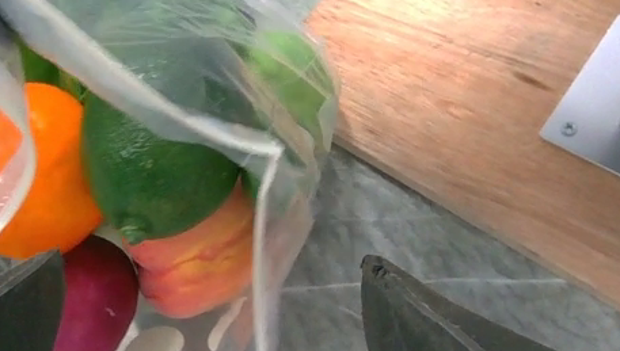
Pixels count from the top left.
Q: Distance of pixel x=179, y=39 from the lens?
A: 7.9 inches
Q: Work out whether pixel x=23, y=114 or pixel x=7, y=287 is the more distant one.
A: Pixel x=23, y=114
Q: Which is nearer to us in this shot, pixel x=225, y=279 or pixel x=436, y=320?
A: Pixel x=436, y=320
